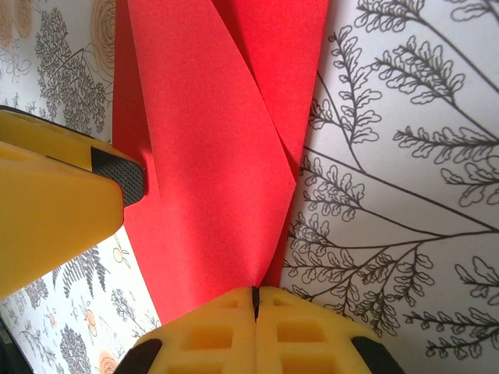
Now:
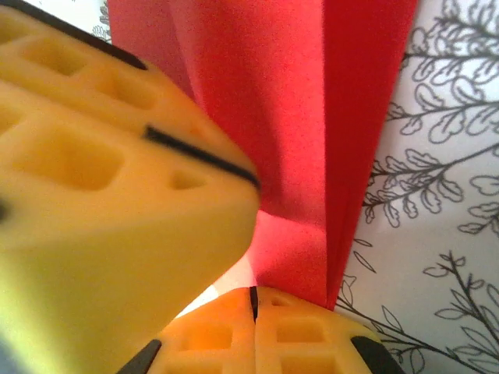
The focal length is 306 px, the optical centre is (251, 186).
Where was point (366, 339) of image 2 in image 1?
on the gripper
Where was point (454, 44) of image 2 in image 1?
[305, 235]
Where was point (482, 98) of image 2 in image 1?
[321, 263]
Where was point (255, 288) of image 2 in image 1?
on the gripper
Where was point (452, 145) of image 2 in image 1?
[312, 285]
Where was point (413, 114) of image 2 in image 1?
[293, 266]
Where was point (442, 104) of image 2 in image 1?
[305, 263]
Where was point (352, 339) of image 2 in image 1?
on the gripper
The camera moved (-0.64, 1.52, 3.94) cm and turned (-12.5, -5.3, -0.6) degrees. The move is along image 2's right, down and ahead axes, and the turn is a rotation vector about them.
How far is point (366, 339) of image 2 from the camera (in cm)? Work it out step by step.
Same point in image 1: it moves with the camera, so can't triangulate
Depth ≈ 6.2 cm
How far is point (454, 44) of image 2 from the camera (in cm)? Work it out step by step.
Same point in image 1: (305, 235)
Lens distortion: small
Corrected for the turn = (305, 235) rotated by (12.5, 5.3, 0.6) degrees = (334, 169)
Disparity in y = 169 - 44 = 125 px
Pixels from centre = 169 - 186 = -17 px
Depth = (focal length × move down - pixels from centre × move ahead) / disparity = (306 × 1.52 - (-17) × 3.94) / 125 = (465.12 - (-66.98)) / 125 = 532.1 / 125 = 4.3 cm
